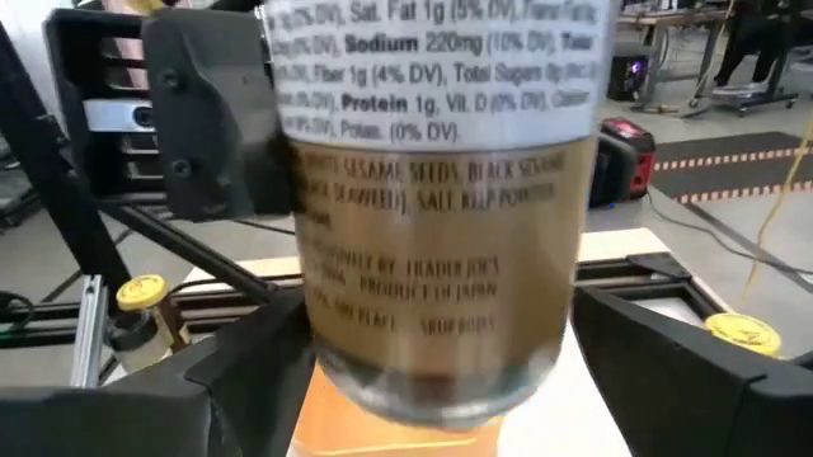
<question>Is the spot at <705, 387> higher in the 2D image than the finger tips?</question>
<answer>no</answer>
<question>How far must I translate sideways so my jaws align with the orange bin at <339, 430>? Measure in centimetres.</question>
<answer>left: 8.2 centimetres</answer>
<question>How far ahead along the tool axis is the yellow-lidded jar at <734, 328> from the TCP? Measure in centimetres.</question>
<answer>18.7 centimetres</answer>
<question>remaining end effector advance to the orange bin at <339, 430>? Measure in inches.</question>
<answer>8.4 inches</answer>
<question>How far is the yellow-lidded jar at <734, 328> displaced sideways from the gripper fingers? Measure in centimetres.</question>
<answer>right: 25.0 centimetres</answer>
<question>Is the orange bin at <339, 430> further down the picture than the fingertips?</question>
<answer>yes</answer>
